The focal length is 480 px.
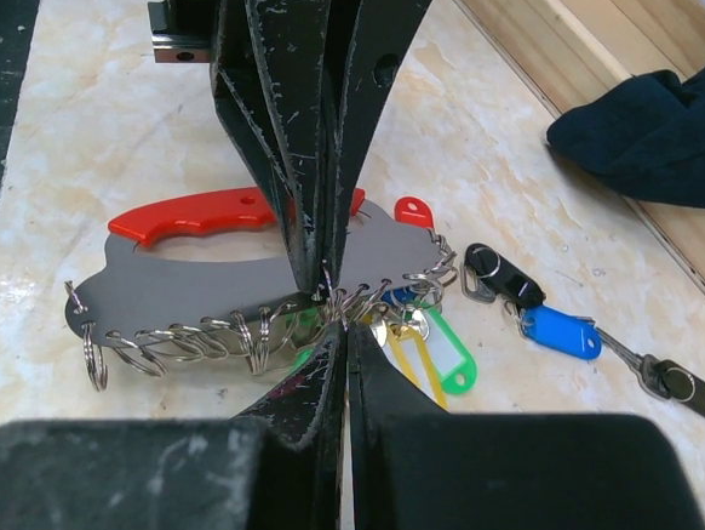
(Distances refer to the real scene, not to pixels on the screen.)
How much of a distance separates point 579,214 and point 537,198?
3.3 cm

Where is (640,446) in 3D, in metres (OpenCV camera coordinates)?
(0.021, 0.014, 0.034)

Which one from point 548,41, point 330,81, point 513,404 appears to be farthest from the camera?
point 548,41

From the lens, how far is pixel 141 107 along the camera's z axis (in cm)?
24.2

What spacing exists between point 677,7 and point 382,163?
1.317 feet

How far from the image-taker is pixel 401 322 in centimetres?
20.8

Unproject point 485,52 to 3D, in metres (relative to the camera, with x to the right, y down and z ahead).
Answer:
(0.105, -0.168, 0.373)

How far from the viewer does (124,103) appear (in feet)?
0.787

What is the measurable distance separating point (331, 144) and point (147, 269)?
8.4 cm

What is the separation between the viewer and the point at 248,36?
140 mm

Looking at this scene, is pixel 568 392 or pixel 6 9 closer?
pixel 568 392

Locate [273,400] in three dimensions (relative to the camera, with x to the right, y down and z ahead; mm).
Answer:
(-15, 25, 88)

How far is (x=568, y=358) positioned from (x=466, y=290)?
0.066m

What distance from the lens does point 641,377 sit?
0.253 m

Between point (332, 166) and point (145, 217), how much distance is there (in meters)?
0.095

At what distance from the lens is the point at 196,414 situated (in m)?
0.179

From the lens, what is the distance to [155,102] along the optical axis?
0.246 m

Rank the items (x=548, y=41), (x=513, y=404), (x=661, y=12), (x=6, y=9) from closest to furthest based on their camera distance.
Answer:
(x=513, y=404), (x=6, y=9), (x=548, y=41), (x=661, y=12)

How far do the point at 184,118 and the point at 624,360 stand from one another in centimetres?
27.1

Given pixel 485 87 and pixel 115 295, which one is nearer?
pixel 115 295

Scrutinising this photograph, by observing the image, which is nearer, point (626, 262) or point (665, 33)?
point (626, 262)

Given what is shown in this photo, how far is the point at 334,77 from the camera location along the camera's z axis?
12.8 centimetres

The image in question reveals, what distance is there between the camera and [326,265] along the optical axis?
0.162 metres
